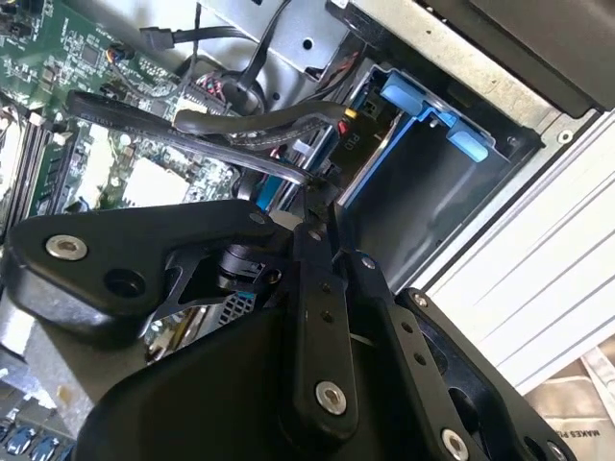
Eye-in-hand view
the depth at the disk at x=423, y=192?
Estimated at 22cm.
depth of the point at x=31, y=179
Maybe 32cm.
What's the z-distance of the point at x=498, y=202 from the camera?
Approximately 15cm.
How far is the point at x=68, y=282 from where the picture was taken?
About 6cm.
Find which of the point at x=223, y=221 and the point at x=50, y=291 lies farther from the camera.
I'd go with the point at x=223, y=221.
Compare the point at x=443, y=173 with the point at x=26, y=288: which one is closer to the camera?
It's the point at x=26, y=288.
